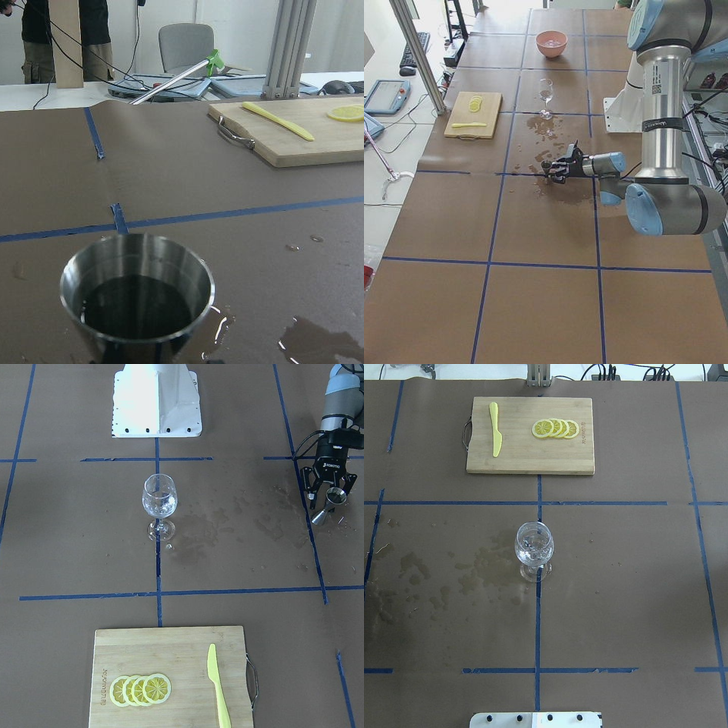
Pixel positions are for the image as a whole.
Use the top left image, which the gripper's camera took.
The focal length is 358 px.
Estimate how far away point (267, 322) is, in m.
0.243
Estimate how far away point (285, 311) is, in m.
0.251
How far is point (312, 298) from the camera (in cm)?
26.1
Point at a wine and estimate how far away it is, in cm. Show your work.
Location: (135, 309)
Endpoints: (82, 307), (187, 307)
Span in the image = 187 - 82 = 105 px
Real span: about 3.8 cm
Distance = focal length * real span / span in the image = 358 * 3.8 / 105 = 13.0 cm
